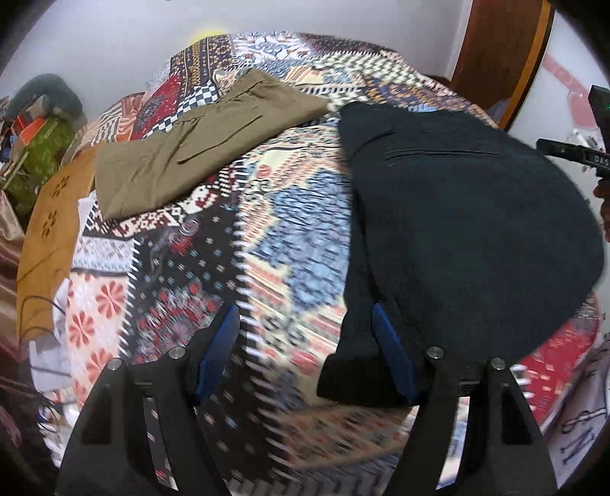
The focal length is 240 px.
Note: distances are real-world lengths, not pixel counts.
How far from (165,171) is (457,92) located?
2595 mm

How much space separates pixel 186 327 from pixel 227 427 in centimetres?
9.1

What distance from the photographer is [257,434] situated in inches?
3.91

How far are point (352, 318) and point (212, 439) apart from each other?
4.54 inches

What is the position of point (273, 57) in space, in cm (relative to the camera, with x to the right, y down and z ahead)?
(-8.0, -46.8, 43.7)

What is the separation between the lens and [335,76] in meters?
0.320

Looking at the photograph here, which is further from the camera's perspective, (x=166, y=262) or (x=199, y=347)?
(x=166, y=262)

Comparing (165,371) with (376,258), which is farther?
(376,258)

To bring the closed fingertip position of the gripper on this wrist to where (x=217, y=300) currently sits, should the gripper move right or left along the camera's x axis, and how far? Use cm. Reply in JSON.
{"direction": "left", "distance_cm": 6.8}

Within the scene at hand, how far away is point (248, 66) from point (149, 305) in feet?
1.727

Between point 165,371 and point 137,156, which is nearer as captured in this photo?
point 165,371

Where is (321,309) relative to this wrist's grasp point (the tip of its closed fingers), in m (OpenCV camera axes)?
(0.010, 0.001, 0.003)

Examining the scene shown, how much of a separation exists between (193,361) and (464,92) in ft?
8.562

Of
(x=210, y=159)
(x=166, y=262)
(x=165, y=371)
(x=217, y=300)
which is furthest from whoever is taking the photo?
(x=210, y=159)

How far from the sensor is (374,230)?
0.149 m

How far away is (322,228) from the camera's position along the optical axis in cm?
16.6

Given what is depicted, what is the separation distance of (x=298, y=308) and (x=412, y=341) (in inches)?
2.82

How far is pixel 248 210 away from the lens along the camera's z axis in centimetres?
19.1

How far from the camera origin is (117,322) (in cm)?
16.6

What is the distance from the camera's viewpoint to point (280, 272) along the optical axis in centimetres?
15.1

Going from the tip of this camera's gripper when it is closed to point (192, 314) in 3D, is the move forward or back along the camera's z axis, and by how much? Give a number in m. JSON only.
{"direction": "forward", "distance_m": 0.040}

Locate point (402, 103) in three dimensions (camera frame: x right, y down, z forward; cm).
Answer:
(15.7, -23.5, 30.9)

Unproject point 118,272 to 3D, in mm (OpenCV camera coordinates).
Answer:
(-206, 28, 197)

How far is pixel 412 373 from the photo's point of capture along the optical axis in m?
0.065

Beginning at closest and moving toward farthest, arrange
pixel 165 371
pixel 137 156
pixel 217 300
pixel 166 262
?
pixel 165 371
pixel 217 300
pixel 166 262
pixel 137 156

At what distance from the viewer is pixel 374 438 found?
0.086 meters

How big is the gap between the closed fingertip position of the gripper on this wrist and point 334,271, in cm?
3.1
